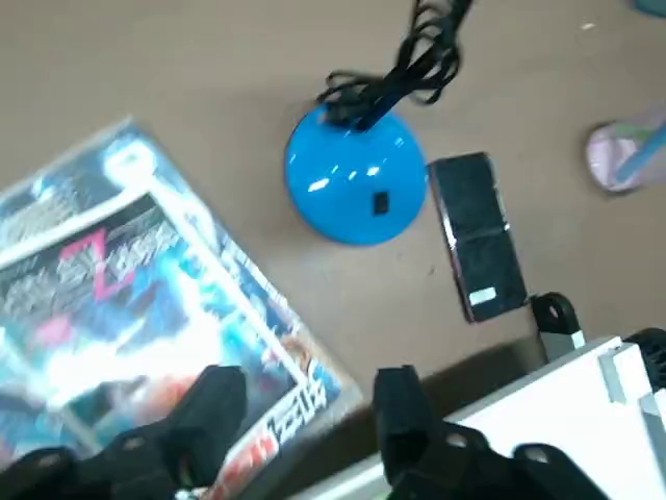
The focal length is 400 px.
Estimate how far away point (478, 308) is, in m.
0.41
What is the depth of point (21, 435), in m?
0.26
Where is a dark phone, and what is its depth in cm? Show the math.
Position in the image: (484, 259)
Edge pixels: (456, 157), (499, 314)
Span in the image = sqrt((499 - 456)**2 + (314 - 157)**2) = 163 px
Physical span ~ 17.0 cm
Depth = focal length * physical span / span in the image = 400 * 17.0 / 163 = 41.7 cm
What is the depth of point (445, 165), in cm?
42.0
